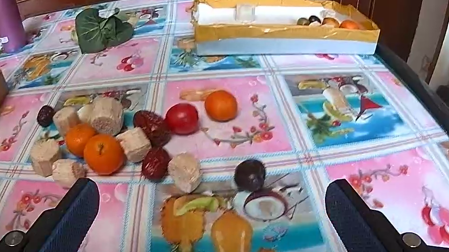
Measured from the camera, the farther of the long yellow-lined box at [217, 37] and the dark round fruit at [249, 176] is the long yellow-lined box.
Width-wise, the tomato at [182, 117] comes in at 3.1 cm.
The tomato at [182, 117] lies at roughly 25.3 cm from the camera.
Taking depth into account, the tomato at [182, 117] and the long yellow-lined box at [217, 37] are 15.4 cm apart.
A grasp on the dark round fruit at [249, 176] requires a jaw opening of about 2.4 cm.
